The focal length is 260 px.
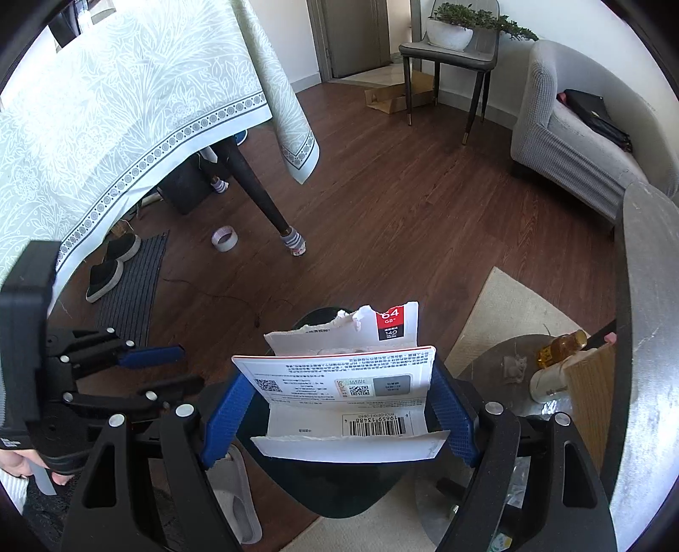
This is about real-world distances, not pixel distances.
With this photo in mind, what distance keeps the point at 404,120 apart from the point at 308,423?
55.01 inches

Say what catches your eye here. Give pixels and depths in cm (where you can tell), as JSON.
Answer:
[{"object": "bin", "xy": [331, 484]}, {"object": "grey round table", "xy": [649, 297]}, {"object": "chair", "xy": [450, 59]}, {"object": "torn white card package", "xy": [348, 382], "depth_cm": 9.6}, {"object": "armchair", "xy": [582, 127]}]

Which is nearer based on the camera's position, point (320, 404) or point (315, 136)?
point (320, 404)

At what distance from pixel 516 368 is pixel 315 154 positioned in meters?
0.537

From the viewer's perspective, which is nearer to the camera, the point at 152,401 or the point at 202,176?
the point at 152,401

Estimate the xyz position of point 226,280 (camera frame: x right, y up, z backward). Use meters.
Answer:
(-0.338, 0.019, -0.732)

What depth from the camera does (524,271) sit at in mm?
620

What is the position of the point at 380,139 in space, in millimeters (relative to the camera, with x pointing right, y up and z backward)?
(185, 654, -1020)

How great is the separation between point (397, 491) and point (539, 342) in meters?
0.414

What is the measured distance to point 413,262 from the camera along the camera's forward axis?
0.682 metres

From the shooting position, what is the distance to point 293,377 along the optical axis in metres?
0.098

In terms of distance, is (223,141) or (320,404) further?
(223,141)

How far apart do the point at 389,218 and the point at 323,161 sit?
41.5cm

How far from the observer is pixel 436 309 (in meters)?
0.608

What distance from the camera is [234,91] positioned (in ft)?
0.869

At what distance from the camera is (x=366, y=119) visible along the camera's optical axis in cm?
114.3

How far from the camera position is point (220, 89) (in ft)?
0.829

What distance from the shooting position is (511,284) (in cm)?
60.5
